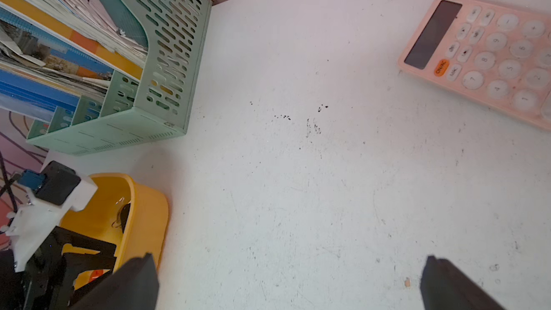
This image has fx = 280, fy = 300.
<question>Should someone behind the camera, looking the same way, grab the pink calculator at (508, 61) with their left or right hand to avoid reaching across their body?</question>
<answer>right</answer>
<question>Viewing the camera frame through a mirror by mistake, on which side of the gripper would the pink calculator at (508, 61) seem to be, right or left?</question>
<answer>left</answer>
